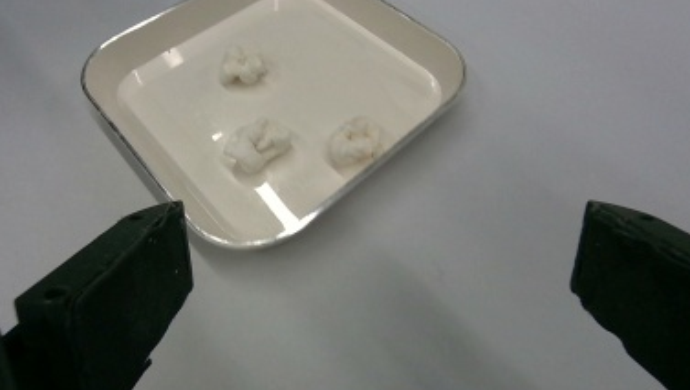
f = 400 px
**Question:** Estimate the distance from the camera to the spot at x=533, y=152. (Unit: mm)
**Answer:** About 188 mm

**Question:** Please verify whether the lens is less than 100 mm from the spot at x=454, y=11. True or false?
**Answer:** False

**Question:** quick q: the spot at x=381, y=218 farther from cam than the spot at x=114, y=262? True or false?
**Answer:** True

